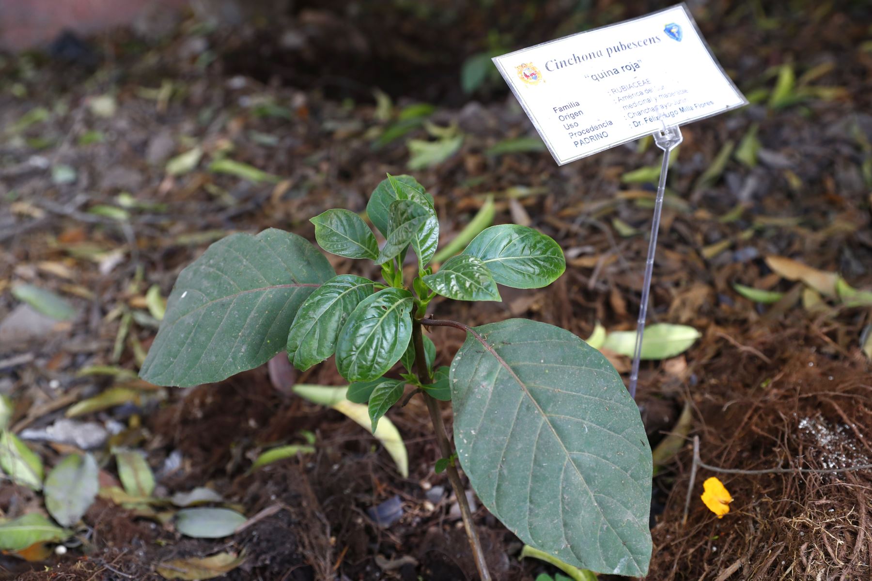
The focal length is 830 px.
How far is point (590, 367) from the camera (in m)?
0.413
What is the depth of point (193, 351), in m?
0.439
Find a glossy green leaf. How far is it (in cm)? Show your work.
Position in the image: (234, 307)
Endpoints: (150, 381), (309, 242)
Size in pixels = √((309 - 150)² + (381 - 242)²) = 211 px
True size ≈ 11.3 cm
Depth = focal length · true size / size in pixels = 830 · 11.3 / 211 = 44.5 cm
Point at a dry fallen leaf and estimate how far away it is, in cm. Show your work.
Position in the image: (804, 274)
Endpoints: (766, 259), (834, 286)
Size in pixels = √((834 - 766)² + (286 - 259)²) = 73 px
True size ≈ 6.0 cm
Depth = focal length · true size / size in pixels = 830 · 6.0 / 73 = 68.2 cm
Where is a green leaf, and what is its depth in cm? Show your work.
Position in the image: (553, 444)
Endpoints: (484, 326), (632, 575)
Size in pixels = √((632 - 484)² + (575 - 326)²) = 290 px
True size ≈ 14.0 cm
Depth = focal length · true size / size in pixels = 830 · 14.0 / 290 = 40.1 cm
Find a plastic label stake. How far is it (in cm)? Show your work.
Position in the image: (663, 144)
Endpoints: (632, 397), (674, 125)
Size in pixels = √((674 - 632)² + (397 - 125)²) = 275 px
True size ≈ 16.0 cm
Depth = focal length · true size / size in pixels = 830 · 16.0 / 275 = 48.3 cm
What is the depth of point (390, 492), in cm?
57.0
